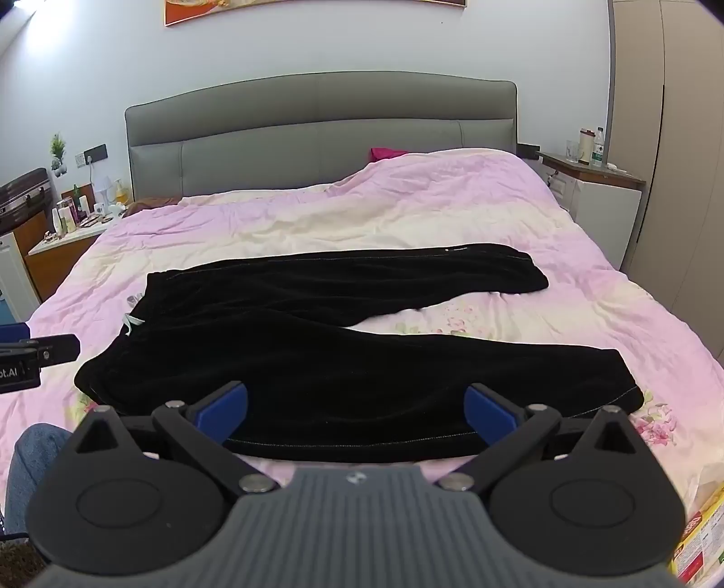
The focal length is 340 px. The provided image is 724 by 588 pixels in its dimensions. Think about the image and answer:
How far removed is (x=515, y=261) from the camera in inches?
30.40

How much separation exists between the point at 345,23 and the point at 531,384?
1635 millimetres

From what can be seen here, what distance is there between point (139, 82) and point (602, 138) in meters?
2.44

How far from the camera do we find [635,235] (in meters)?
1.46

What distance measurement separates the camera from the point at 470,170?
1.15 m

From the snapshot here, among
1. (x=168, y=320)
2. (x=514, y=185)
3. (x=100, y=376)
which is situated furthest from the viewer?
(x=514, y=185)

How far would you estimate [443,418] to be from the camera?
45.0 centimetres

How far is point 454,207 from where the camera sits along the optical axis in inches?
39.50

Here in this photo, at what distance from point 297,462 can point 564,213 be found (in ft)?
3.60

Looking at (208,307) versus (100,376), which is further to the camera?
(208,307)

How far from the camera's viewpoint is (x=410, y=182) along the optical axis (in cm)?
105.7

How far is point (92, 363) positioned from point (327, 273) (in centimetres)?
54.7

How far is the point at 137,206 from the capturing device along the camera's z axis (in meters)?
1.25

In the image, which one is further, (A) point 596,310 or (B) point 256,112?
(B) point 256,112

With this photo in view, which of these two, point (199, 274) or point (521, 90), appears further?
point (521, 90)

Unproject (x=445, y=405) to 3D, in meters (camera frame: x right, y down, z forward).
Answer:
(0.123, 0.149, 0.468)

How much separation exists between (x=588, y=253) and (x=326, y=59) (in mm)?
1373

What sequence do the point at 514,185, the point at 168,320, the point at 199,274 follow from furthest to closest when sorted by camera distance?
the point at 514,185, the point at 199,274, the point at 168,320

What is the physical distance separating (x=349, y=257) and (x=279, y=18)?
1.31 m

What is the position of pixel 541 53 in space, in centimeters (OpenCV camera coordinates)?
(96.0, -132.7, 123.1)

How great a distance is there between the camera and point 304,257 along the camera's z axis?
2.690ft

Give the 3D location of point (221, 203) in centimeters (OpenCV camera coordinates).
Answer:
(-54.1, -38.7, 118.8)

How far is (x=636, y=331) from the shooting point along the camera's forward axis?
1.627 ft
